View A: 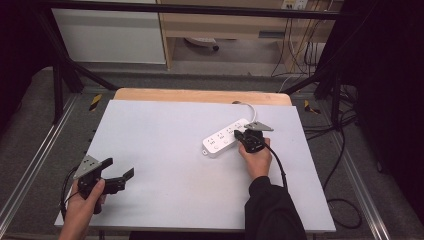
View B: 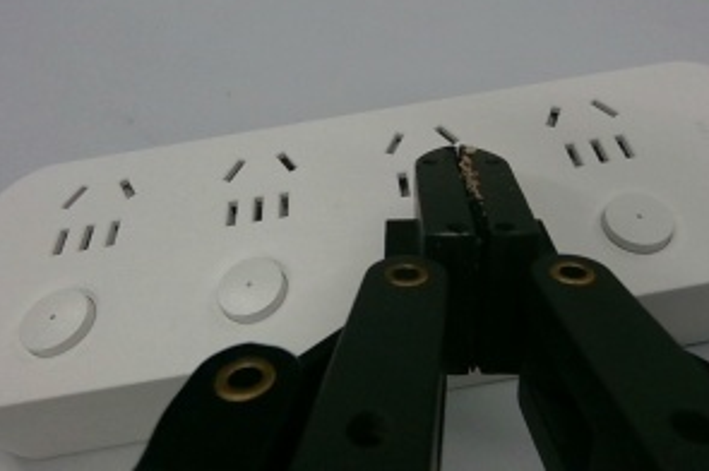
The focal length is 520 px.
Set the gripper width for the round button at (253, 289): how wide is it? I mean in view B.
14 millimetres
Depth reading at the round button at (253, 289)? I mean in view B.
109 millimetres
